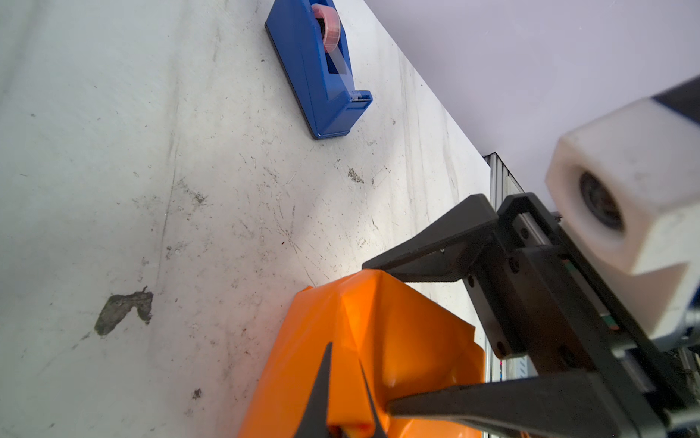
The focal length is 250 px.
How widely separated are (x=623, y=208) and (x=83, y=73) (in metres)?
0.31

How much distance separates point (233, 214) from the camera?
22.4 centimetres

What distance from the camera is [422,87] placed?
1.754 feet

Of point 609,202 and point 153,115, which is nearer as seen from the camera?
point 609,202

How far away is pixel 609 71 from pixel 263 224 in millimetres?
692

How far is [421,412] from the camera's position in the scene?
0.361 ft

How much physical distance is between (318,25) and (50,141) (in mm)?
243

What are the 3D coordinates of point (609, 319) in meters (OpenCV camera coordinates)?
(0.106, 0.038, 0.107)

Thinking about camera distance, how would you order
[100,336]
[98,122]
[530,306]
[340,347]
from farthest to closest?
1. [98,122]
2. [100,336]
3. [530,306]
4. [340,347]

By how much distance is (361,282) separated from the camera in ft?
0.45

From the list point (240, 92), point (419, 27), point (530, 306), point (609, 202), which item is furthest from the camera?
point (419, 27)

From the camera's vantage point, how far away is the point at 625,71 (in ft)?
1.61

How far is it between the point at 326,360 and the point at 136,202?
0.19 m

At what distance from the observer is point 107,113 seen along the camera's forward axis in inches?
7.29

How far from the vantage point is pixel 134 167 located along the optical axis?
0.615ft

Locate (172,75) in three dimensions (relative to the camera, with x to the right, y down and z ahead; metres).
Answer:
(-0.161, -0.122, 0.223)

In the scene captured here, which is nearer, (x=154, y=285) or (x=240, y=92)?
(x=154, y=285)

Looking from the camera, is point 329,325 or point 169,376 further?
point 169,376

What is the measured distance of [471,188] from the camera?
0.55m

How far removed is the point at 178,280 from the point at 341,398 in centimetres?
17.3

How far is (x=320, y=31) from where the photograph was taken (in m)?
0.27

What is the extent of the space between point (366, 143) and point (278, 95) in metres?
0.14

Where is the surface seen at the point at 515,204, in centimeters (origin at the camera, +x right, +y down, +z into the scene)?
(9.4, -0.8, 14.7)
